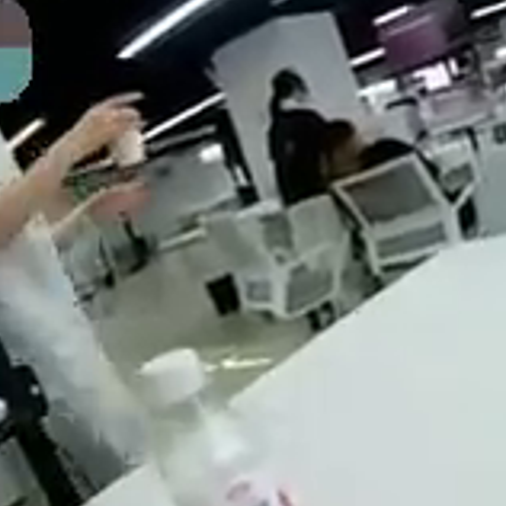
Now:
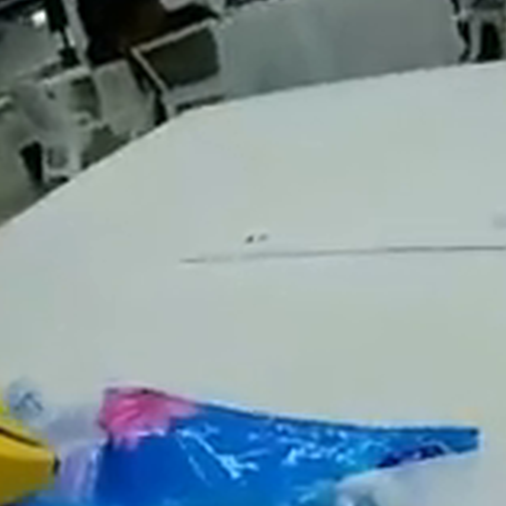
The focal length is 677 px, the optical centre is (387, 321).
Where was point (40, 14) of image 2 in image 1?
[213, 149]
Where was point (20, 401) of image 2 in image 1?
out of view
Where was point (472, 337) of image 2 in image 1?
out of view
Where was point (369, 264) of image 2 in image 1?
out of view
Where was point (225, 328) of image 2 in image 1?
out of view
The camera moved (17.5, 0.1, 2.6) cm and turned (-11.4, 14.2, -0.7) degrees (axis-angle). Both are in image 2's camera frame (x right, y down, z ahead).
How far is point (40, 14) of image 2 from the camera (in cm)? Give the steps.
Same point in image 1: (213, 149)
Lens distortion: too large to triangulate
Depth ≈ 494.2 cm
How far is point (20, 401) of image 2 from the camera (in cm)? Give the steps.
Same point in image 1: out of view, so can't triangulate
Depth ≈ 35.4 cm
